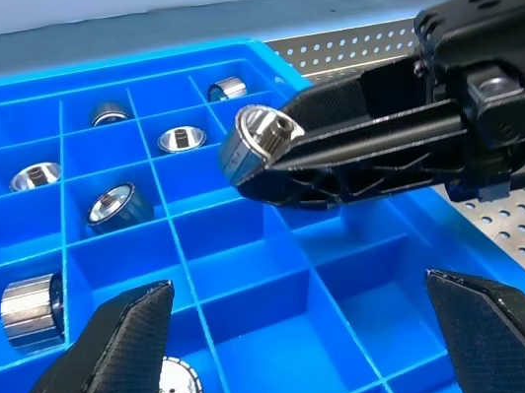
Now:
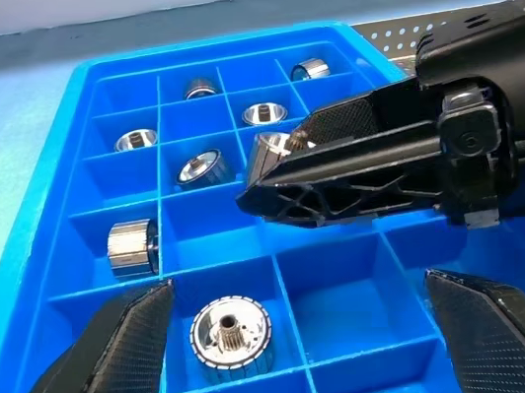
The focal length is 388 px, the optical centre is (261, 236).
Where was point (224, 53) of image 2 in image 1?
[134, 74]
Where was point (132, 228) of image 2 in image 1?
[31, 287]
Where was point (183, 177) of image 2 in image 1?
[93, 217]
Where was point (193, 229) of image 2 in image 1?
[109, 277]
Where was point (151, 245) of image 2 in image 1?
[57, 304]
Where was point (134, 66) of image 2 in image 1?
[30, 91]
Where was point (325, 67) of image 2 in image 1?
[242, 86]
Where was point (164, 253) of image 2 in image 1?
[70, 316]
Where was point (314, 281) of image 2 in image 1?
[247, 325]
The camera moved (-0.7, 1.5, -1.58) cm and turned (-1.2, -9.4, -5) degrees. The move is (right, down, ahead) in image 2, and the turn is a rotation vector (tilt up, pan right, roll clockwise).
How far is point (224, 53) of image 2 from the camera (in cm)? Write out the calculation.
Same point in image 1: (134, 74)
Lens distortion: small
With the camera's turn undone = (134, 74) rotated by (1.2, 9.4, 5) degrees = (215, 63)
Shift in y = 63 − 53 = 10 px
Pixels from centre = 63 − 236 = -173 px
Depth = (focal length × move down − pixels from centre × move ahead) ÷ shift = (388 × 1.5 − (-173) × (-1.58)) ÷ 10 = (582 − 273.34) ÷ 10 = 308.66 ÷ 10 = 30.9 cm
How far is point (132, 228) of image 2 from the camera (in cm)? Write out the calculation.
Same point in image 1: (31, 287)
Lens distortion: small
With the camera's turn undone = (31, 287) rotated by (1.2, 9.4, 5) degrees = (107, 259)
Shift in y = 259 − 228 = 31 px
Pixels from centre = 259 − 236 = 23 px
Depth = (focal length × move down − pixels from centre × move ahead) ÷ shift = (388 × 1.5 − 23 × (-1.58)) ÷ 31 = (582 − (-36.34)) ÷ 31 = 618.34 ÷ 31 = 19.9 cm
